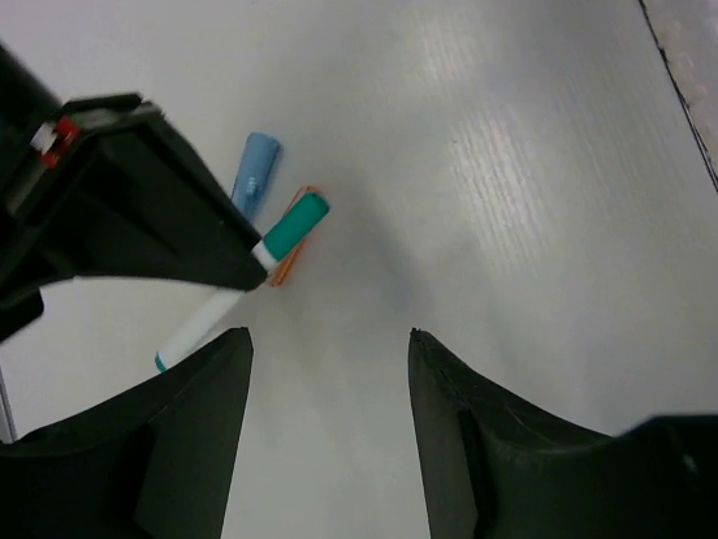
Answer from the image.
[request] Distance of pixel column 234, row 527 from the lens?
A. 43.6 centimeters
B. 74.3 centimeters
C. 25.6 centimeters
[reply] A.
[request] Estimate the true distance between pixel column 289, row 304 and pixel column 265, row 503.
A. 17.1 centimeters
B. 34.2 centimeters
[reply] A.
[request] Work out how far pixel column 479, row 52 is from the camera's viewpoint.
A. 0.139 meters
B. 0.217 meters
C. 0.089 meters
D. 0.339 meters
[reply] D.
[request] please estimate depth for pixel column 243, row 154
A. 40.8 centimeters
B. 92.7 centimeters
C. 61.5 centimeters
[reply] A.
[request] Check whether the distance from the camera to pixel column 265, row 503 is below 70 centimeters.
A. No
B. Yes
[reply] B.
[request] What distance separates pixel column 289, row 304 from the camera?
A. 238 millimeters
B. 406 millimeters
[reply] B.
